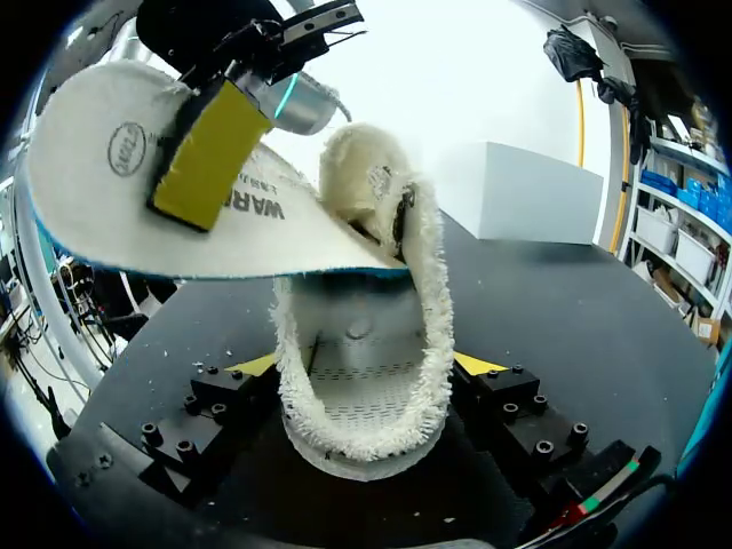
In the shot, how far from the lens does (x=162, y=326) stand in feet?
0.501

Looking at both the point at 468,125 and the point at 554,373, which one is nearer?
the point at 554,373

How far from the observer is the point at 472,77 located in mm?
906

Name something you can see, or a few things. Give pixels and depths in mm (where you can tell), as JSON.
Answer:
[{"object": "shoe", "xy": [367, 388], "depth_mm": 108}, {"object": "insole", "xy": [93, 196]}]

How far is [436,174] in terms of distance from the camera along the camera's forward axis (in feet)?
1.593

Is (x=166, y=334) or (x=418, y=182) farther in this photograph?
(x=166, y=334)

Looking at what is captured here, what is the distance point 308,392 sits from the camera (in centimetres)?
6.8

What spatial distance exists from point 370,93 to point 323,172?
3.942ft

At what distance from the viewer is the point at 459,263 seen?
0.830ft

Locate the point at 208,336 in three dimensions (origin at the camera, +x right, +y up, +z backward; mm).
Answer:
(-119, -49, -148)

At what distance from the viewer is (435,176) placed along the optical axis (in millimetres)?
492

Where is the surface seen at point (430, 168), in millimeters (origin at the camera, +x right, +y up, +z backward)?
(149, 244, -523)

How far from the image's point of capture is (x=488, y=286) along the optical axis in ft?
0.686

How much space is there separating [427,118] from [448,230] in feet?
3.388

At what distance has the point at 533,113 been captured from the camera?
3.049 feet

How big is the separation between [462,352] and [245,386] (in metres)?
0.125

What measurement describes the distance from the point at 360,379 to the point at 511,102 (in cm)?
152.9

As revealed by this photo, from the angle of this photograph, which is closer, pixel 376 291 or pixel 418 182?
pixel 418 182
